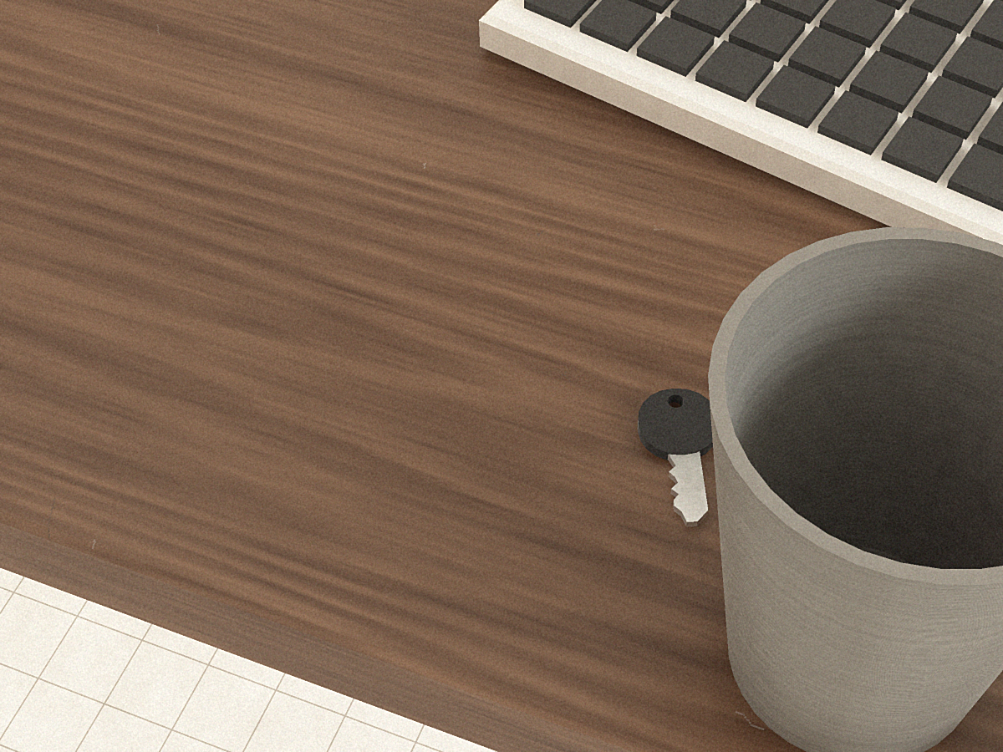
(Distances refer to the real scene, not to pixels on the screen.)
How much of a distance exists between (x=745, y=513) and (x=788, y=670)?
0.165ft

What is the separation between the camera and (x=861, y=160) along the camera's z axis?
0.46m

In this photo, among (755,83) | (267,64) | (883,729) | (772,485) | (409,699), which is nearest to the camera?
(883,729)

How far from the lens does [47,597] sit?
4.433ft

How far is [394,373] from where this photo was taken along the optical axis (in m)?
0.43

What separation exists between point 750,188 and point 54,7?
0.22 m

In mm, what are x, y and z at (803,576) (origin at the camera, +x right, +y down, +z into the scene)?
(53, 35, 299)

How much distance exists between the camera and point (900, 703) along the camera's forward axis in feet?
1.09

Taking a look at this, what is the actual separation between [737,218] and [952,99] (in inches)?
2.66

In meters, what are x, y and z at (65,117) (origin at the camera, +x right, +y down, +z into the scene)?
(-0.126, -0.075, 0.490)

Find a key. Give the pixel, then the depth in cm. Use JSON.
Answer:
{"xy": [679, 445], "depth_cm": 41.3}

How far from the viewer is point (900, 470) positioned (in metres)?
0.37

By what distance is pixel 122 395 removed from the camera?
16.90 inches

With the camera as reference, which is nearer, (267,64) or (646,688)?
(646,688)

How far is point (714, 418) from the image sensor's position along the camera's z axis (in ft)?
0.99

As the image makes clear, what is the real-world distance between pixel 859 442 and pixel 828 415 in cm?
1.3

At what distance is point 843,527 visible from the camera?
389 millimetres

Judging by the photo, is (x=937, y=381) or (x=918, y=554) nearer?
(x=937, y=381)
